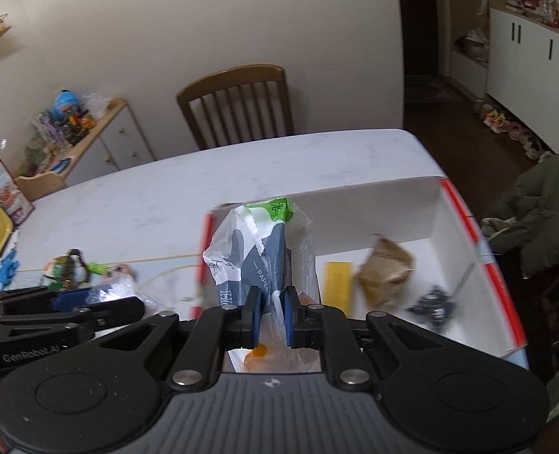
Please estimate how far the spot at x=463, y=89 lies from the yellow pack at pixel x=336, y=285.
A) 281.4 cm B) 140.1 cm
A)
Please estimate how far the gold foil pouch at pixel x=384, y=270 lies from the green tassel at pixel x=58, y=270.
A) 75.6 cm B) 52.7 cm
B)
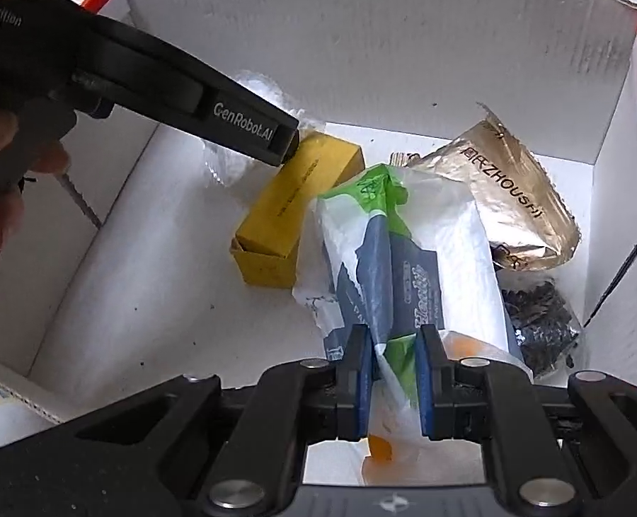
Please estimate how far the small dark bag at pixel x=540, y=313 lies from the cardboard box at pixel x=384, y=51.
A) 25.9 cm B) 45.9 cm C) 81.3 cm D) 14.6 cm
D)
Please estimate how far the gold foil pouch at pixel x=512, y=193 lies from the white-and-green plastic packet at pixel x=405, y=250.
A) 4.2 cm B) 2.4 cm C) 7.6 cm D) 13.5 cm
C)
